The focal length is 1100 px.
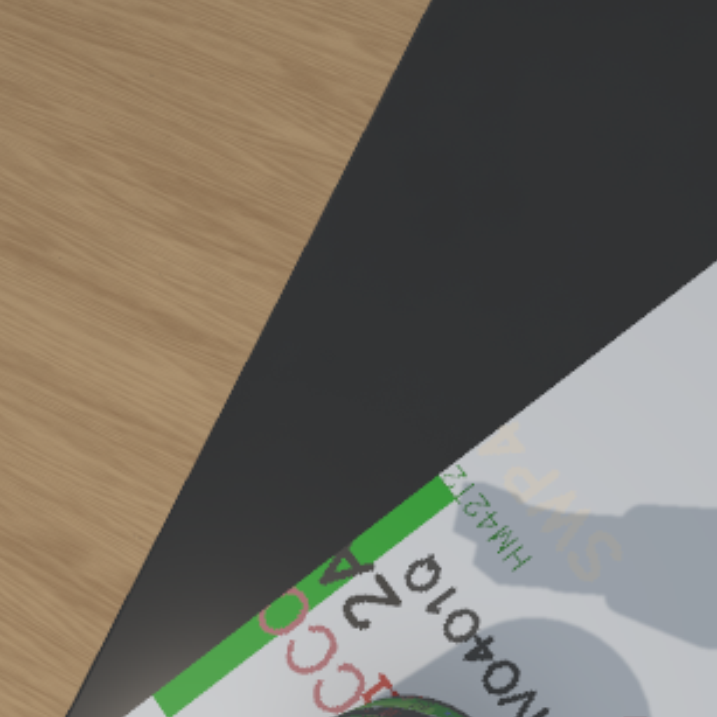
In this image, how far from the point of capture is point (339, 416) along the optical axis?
377 mm

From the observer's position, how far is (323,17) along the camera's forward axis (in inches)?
52.20

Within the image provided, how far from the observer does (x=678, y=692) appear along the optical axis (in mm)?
339

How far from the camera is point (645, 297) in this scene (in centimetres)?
37.3

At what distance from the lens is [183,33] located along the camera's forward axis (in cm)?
134.7

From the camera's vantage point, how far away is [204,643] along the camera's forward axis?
1.191ft

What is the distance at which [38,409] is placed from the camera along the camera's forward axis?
1.253m
